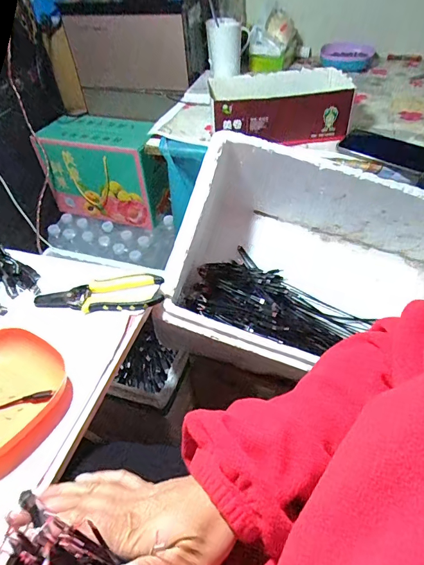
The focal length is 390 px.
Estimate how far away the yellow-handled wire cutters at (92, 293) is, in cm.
52.0
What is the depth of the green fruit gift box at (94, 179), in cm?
109.0
